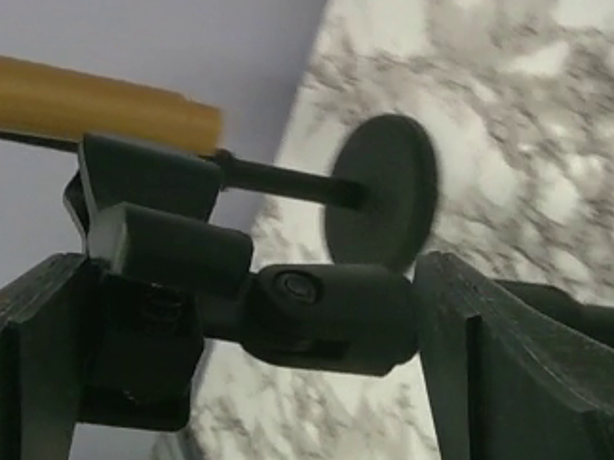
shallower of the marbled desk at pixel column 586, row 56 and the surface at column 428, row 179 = marbled desk at pixel column 586, row 56
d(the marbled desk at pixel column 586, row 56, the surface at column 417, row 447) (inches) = 8.8
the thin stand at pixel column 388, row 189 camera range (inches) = 17.5
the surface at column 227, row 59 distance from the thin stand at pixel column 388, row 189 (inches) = 9.3
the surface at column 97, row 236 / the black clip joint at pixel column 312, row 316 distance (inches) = 1.9
